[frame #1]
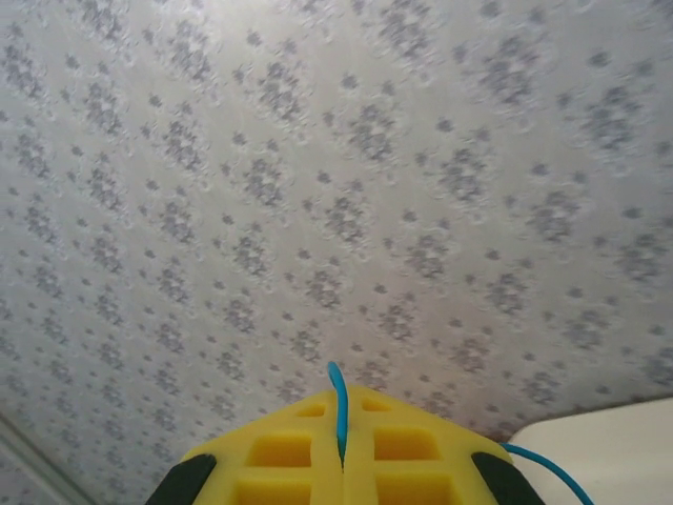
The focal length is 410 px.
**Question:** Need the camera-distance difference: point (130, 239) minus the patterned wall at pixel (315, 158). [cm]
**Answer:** 8.9 cm

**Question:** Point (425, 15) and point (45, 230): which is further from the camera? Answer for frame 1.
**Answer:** point (45, 230)

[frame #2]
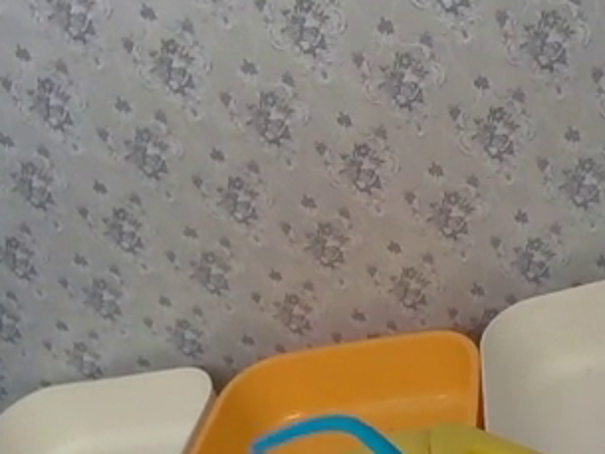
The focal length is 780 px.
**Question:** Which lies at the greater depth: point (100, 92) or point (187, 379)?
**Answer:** point (187, 379)

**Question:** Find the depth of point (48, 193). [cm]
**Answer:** 72.8 cm

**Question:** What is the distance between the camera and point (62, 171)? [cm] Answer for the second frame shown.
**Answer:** 71.3 cm

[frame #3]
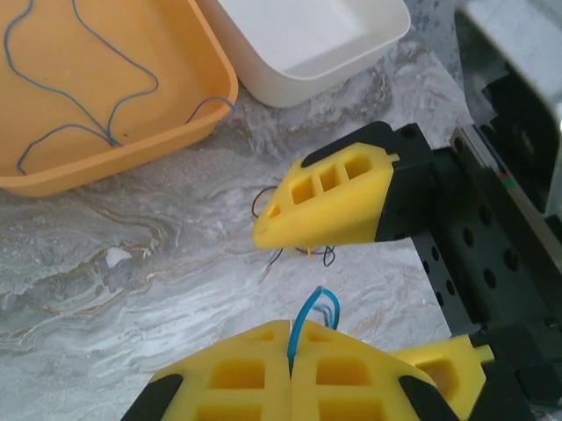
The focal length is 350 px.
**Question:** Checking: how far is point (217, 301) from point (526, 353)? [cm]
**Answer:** 29.4 cm

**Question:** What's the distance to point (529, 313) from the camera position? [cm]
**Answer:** 9.9 cm

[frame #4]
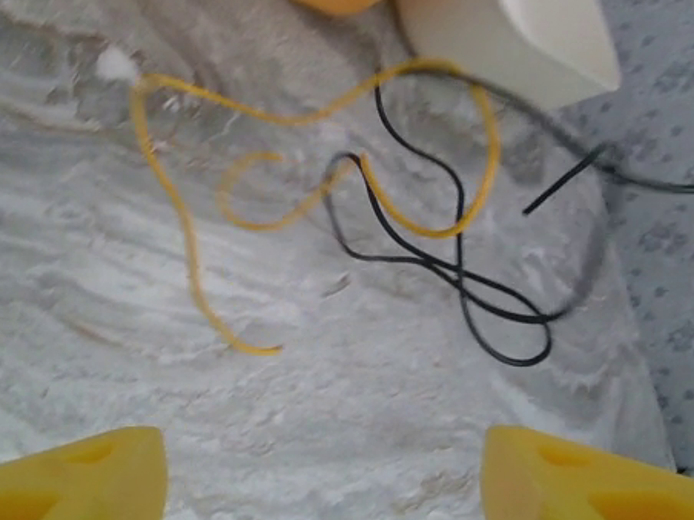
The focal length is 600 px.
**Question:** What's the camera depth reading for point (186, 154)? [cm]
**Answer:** 26.0 cm

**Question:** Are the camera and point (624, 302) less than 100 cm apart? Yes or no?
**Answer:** yes

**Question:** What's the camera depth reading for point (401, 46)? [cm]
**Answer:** 42.9 cm

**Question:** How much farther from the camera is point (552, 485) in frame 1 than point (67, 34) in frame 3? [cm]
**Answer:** 6.5 cm

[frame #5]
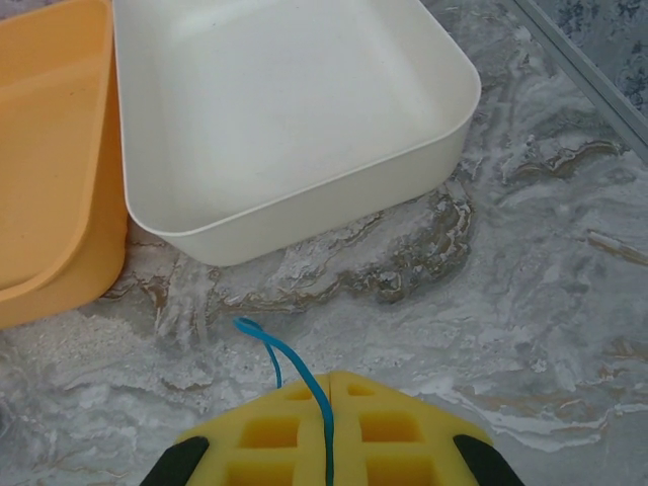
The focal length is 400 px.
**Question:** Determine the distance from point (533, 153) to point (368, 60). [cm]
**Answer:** 18.5 cm

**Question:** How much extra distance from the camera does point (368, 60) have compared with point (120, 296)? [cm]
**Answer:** 6.8 cm

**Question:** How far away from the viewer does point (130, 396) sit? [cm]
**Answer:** 28.7 cm

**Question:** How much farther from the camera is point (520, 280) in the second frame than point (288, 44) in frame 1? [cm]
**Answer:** 34.8 cm

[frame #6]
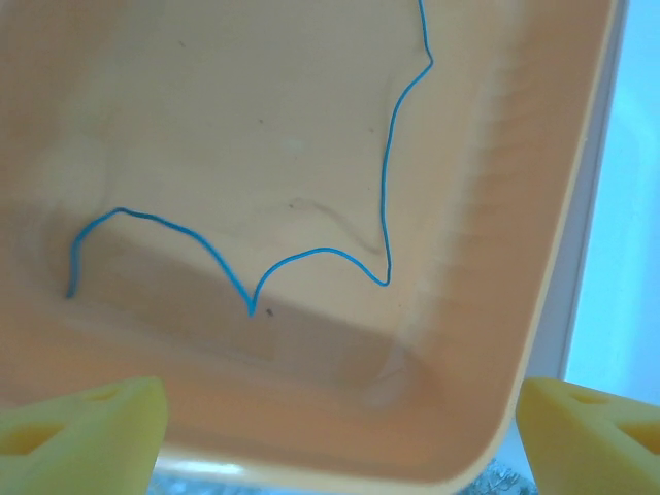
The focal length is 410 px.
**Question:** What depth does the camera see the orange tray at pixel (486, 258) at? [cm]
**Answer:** 24.2 cm

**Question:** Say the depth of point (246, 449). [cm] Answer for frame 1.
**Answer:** 6.6 cm

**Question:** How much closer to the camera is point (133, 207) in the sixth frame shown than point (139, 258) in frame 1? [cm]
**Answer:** 30.6 cm

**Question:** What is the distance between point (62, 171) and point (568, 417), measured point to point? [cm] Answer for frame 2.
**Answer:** 48.3 cm

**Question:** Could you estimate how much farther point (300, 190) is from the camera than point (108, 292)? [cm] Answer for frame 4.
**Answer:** 9.3 cm

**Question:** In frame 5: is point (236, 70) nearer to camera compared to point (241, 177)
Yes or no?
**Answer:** no

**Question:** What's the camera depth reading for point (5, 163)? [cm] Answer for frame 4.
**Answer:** 20.0 cm

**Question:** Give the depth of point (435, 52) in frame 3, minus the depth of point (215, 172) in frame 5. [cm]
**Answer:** 22.2 cm

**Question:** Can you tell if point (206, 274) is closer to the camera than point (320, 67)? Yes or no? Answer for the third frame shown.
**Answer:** yes

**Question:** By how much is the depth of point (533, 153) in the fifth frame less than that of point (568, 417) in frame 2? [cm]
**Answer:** 31.5 cm

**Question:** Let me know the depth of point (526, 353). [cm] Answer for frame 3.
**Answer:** 8.8 cm

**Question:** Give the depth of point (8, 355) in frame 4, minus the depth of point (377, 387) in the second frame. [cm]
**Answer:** -53.6 cm

